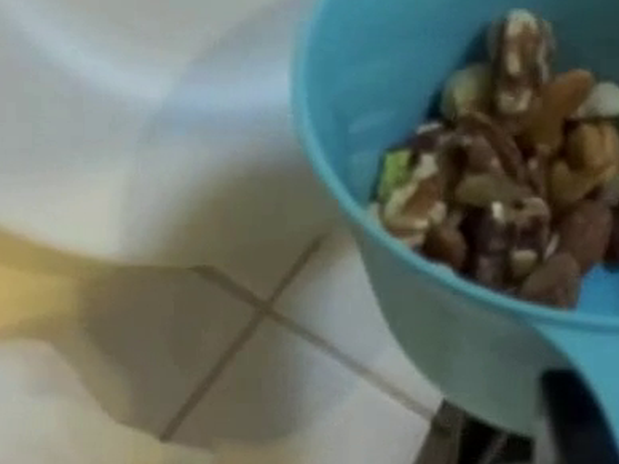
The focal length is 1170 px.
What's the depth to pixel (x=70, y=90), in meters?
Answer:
Approximately 0.245 m.
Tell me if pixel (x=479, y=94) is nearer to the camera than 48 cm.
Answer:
Yes.
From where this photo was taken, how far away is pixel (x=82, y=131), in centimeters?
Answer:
Approximately 24.8 cm.
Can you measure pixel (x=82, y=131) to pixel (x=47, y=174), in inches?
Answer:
Approximately 0.5 in.
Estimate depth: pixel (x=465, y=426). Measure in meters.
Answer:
Approximately 0.378 m.
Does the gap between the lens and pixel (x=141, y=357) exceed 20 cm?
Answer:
Yes.
